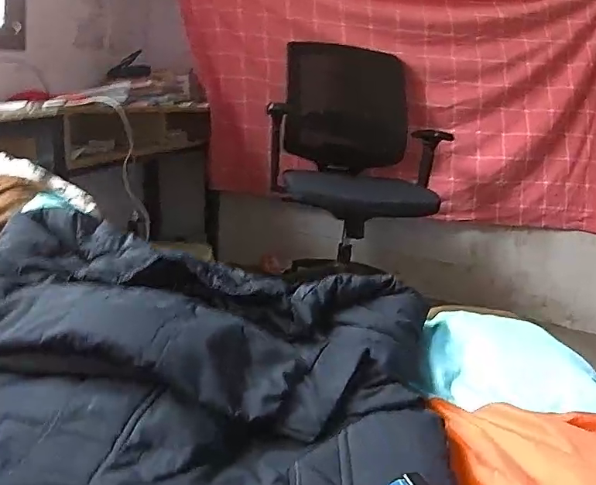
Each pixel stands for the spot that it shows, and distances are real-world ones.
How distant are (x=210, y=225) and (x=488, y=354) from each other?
5.578 ft

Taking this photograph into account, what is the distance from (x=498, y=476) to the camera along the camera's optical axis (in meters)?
0.300

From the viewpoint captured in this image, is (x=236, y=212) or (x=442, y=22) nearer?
(x=442, y=22)

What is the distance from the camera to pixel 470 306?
6.342 ft

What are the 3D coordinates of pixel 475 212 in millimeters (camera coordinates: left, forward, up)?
(-713, 1819, 142)

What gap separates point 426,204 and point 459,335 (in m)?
0.880

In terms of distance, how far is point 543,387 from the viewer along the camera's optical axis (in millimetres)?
460

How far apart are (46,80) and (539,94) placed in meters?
1.777

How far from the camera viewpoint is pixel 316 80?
1.658 meters

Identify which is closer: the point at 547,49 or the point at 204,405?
the point at 204,405

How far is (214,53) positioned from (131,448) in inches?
70.89

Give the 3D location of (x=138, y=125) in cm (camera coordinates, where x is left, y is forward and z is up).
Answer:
(44.5, 131.9, 35.7)

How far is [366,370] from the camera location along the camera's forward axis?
0.388 meters

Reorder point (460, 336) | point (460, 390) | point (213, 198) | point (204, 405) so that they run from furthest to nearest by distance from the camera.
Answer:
point (213, 198) > point (460, 336) > point (460, 390) > point (204, 405)

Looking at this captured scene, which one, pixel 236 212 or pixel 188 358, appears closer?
pixel 188 358

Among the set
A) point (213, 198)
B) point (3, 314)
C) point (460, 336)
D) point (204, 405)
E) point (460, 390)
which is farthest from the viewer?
point (213, 198)

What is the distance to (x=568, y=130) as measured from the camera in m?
1.675

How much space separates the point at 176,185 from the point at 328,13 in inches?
39.70

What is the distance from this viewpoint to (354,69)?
1674mm

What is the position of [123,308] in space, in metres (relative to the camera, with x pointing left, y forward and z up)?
(0.142, 0.369, -0.052)

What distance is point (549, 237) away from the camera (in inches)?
70.71

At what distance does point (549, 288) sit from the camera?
6.017 ft

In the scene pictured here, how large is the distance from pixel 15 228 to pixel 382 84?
1.460 m
